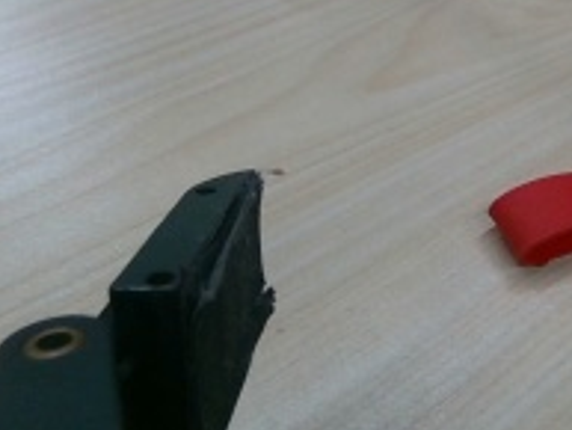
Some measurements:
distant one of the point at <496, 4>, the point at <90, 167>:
the point at <496, 4>
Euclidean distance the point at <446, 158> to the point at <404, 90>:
1.3 in
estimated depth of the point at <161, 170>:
7.3 in
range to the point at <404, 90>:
8.0 in
